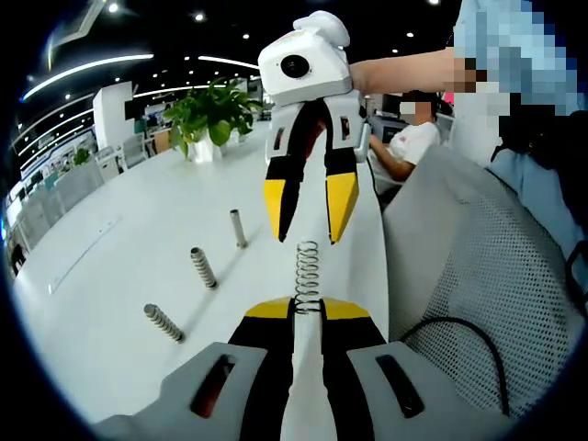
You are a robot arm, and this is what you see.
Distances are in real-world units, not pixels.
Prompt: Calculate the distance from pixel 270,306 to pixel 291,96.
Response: That's roughly 168 mm.

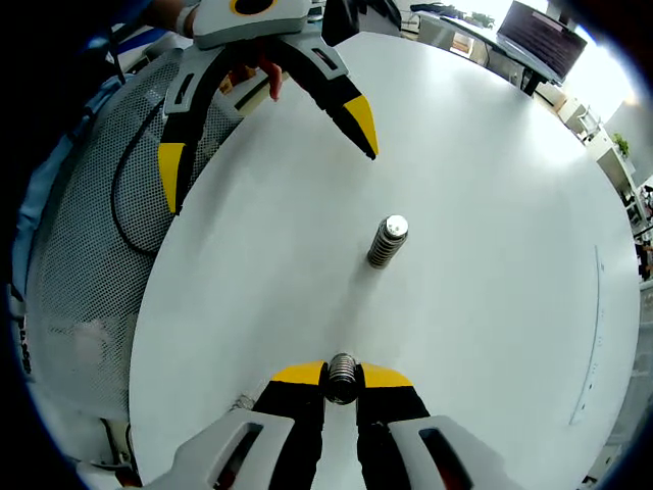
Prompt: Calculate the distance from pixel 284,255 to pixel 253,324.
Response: That's roughly 57 mm.

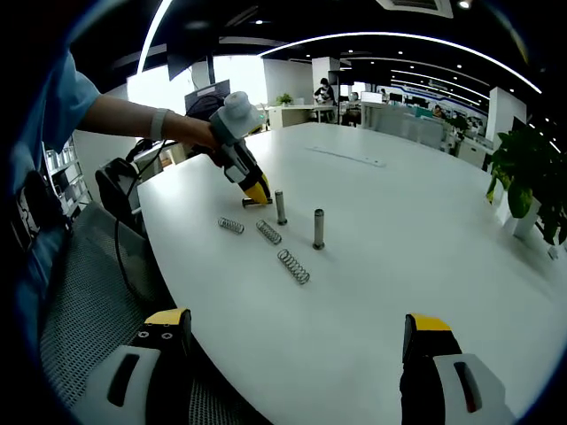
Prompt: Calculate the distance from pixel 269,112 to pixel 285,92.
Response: That's roughly 1260 mm.

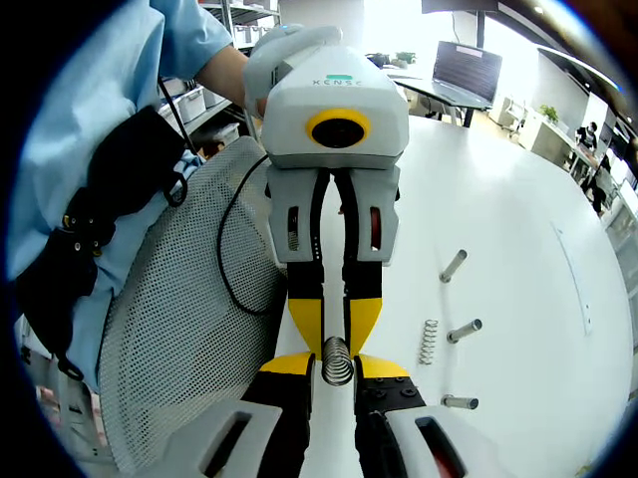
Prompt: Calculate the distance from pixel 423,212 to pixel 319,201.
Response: That's roughly 249 mm.

